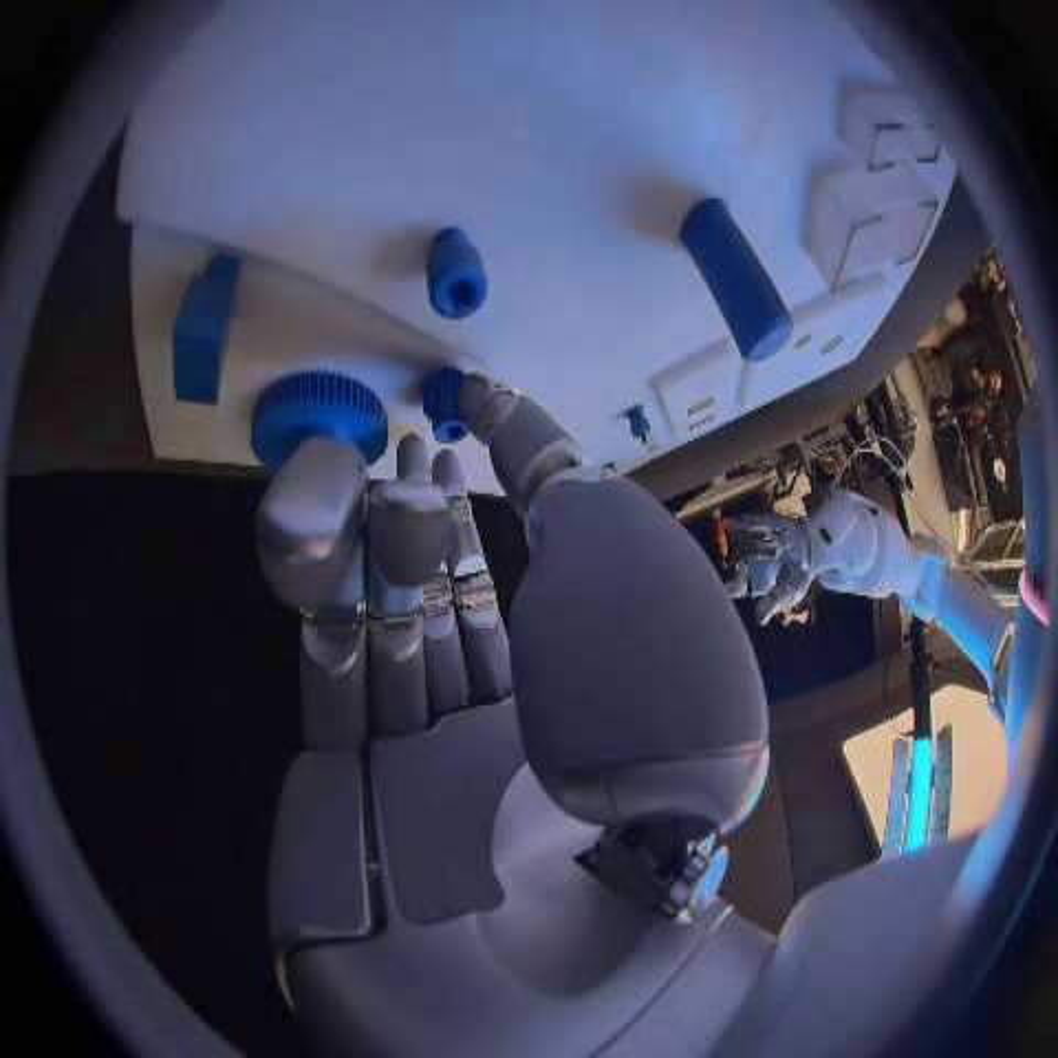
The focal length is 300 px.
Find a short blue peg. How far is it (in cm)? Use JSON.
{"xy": [457, 270], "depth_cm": 5.0}
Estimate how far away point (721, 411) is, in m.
0.213
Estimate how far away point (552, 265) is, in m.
0.071
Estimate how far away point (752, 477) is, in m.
1.254
